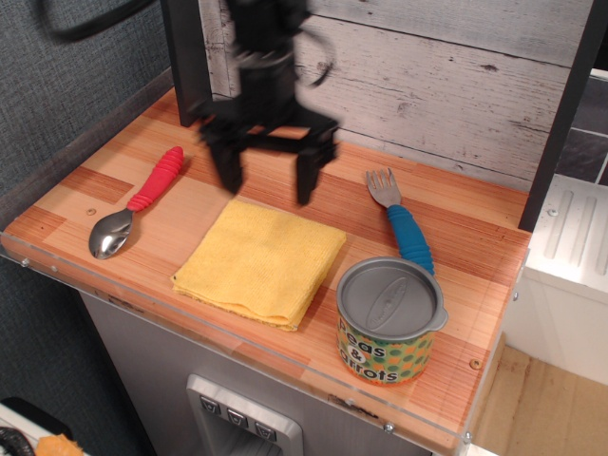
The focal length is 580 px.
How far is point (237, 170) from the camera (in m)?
0.43
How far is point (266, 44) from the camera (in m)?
0.35
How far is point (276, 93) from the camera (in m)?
0.37
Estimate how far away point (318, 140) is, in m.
0.39
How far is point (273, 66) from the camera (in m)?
0.35
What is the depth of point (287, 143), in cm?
39.9
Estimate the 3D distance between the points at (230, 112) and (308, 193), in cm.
7.8
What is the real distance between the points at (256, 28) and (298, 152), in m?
0.09
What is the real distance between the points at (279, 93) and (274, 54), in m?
0.03
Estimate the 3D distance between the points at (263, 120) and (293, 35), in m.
0.06
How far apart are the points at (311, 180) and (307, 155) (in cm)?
2.2
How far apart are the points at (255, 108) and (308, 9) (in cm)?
7.0
